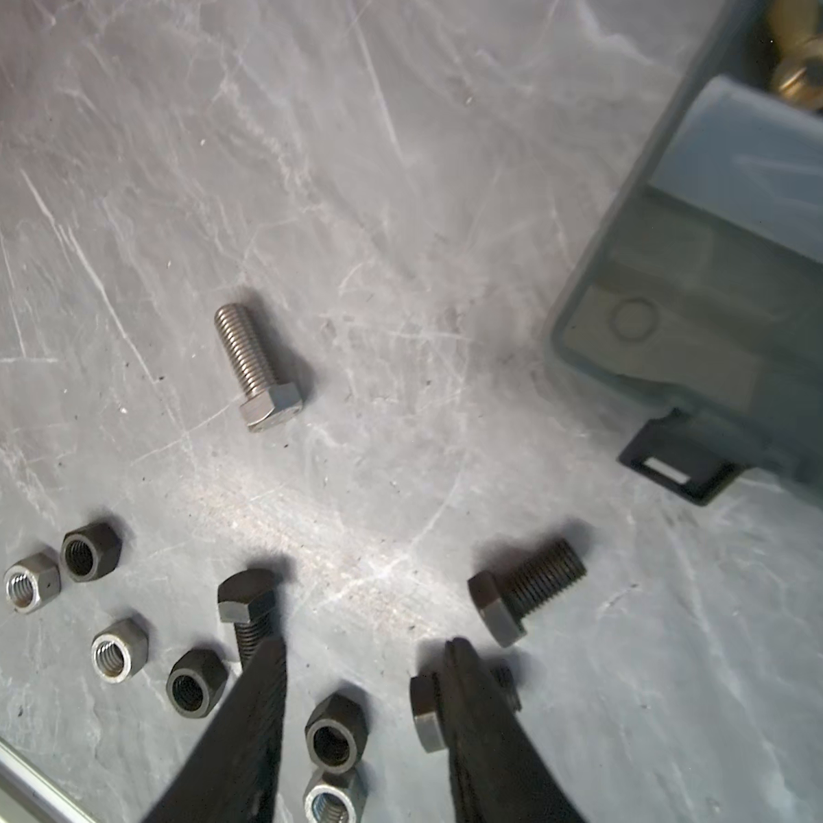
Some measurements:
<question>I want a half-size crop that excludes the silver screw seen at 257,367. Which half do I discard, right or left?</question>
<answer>left</answer>
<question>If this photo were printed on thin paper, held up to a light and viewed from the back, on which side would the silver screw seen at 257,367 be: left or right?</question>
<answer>right</answer>
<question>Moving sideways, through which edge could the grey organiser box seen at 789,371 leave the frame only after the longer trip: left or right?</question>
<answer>left</answer>
